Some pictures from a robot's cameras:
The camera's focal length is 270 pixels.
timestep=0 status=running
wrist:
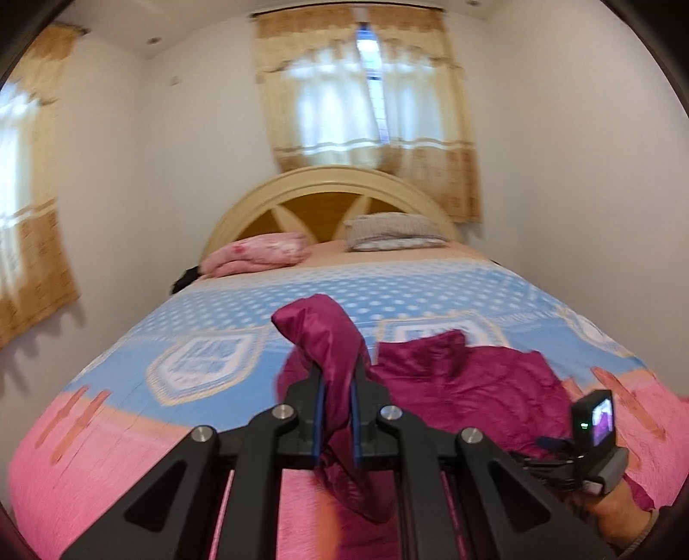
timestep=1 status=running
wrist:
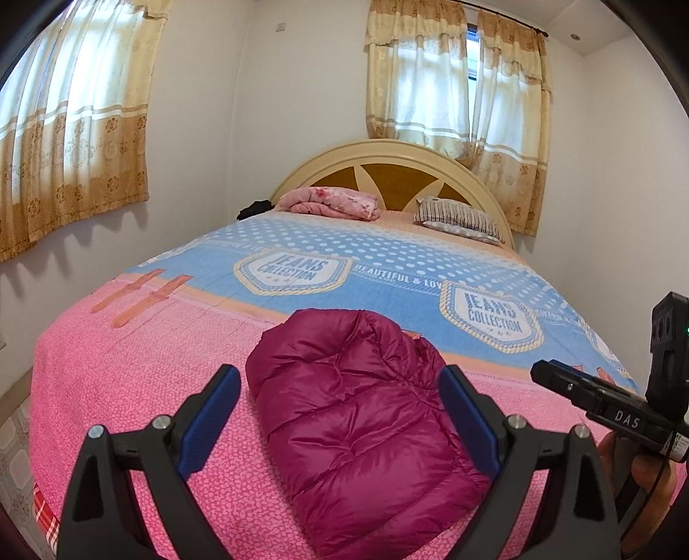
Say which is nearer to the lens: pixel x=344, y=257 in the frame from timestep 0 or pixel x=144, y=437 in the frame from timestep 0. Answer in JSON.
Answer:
{"result": "pixel x=144, y=437 in the frame from timestep 0"}
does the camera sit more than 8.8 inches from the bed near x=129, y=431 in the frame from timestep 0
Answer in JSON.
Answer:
{"result": true}
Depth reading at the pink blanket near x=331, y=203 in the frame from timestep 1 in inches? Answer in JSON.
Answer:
{"result_in": 58.2}
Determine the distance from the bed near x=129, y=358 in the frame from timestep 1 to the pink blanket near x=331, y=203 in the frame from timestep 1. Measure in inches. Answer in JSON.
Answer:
{"result_in": 52.5}
